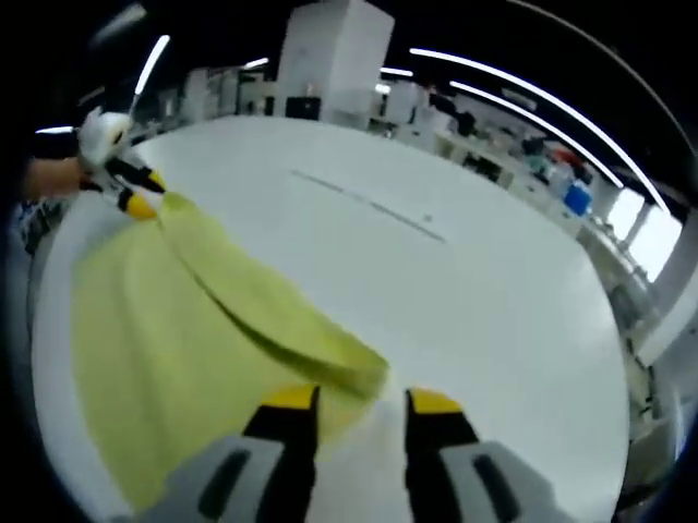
### The spot at (346, 335) and the spot at (284, 100): how much farther off is the second one?
Approximately 195.6 cm.

### Checking: how far is the spot at (432, 262) from the spot at (369, 366)?
Estimated: 15.1 cm.

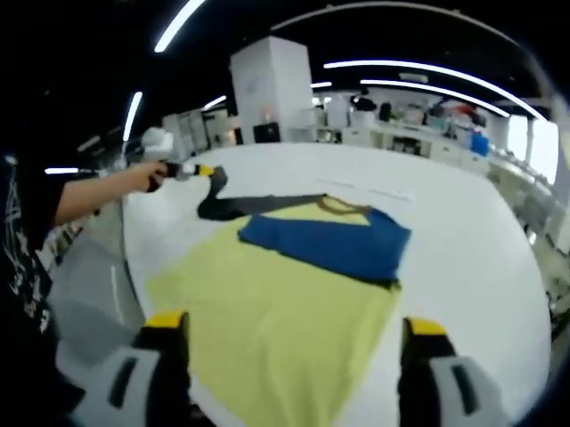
### The spot at (362, 301) and the spot at (236, 106): how much farther off is the second one?
Approximately 242.0 cm.

### Checking: how far is the spot at (317, 335) from the spot at (236, 106)?
Estimated: 350.0 cm.

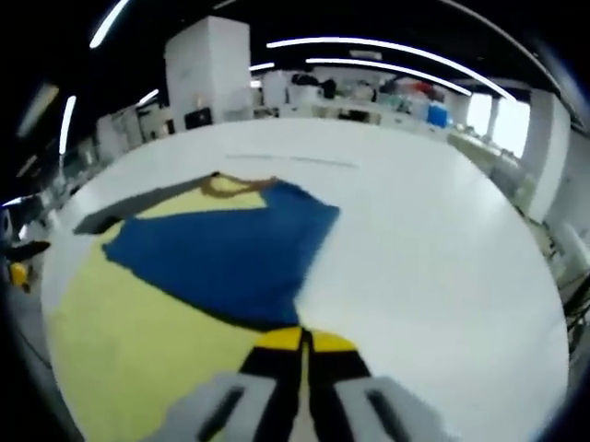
### The spot at (234, 343) and the spot at (292, 212): how much farther off is the second one?
Approximately 10.4 cm.

### Checking: how far is the spot at (293, 154) from the spot at (292, 212)?
Estimated: 22.9 cm.

